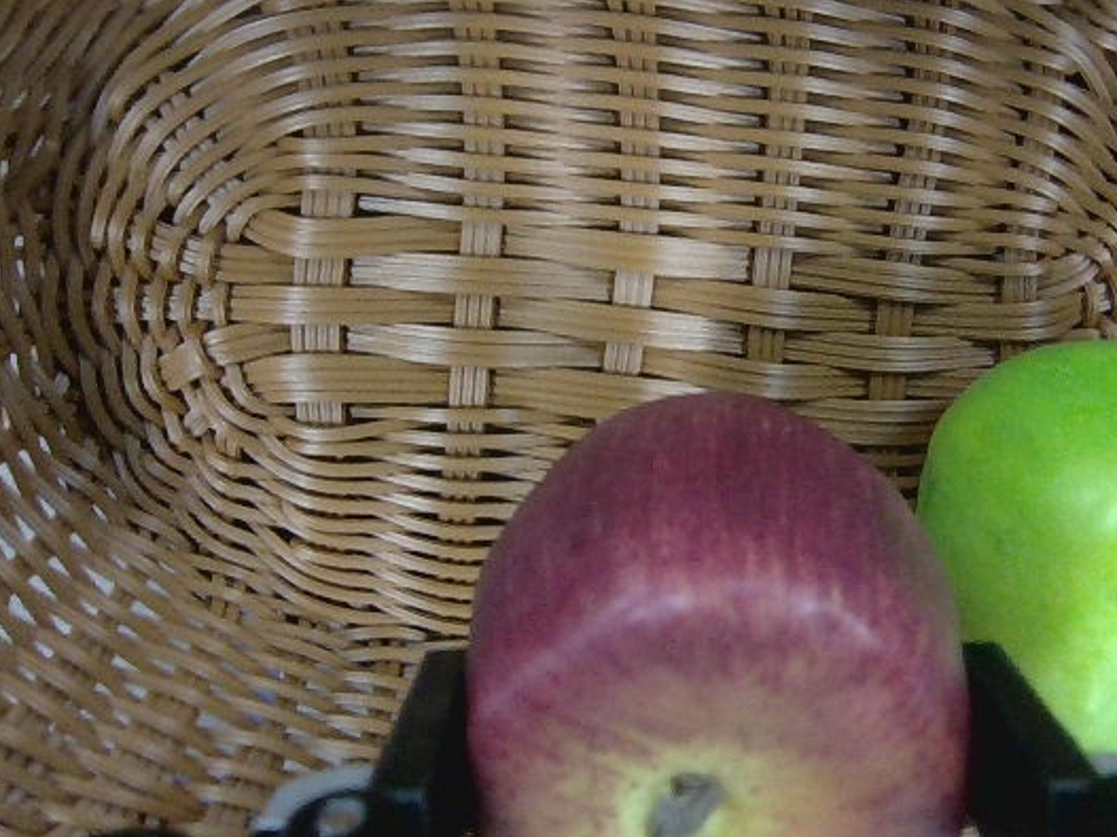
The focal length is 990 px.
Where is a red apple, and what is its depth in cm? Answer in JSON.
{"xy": [719, 651], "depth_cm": 12.4}
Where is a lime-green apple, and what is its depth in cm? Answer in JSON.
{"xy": [1113, 490], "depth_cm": 17.3}
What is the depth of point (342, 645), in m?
0.232
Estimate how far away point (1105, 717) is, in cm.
17.7
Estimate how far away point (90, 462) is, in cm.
22.0
